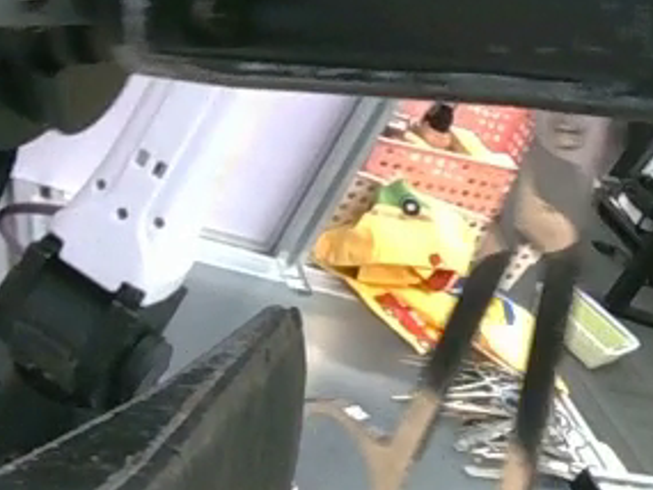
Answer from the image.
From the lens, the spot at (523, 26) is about 4 inches away.
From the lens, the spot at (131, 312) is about 21 inches away.
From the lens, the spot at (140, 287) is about 20 inches away.
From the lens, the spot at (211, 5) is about 5 inches away.
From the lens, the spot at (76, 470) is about 4 inches away.
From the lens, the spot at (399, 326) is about 36 inches away.
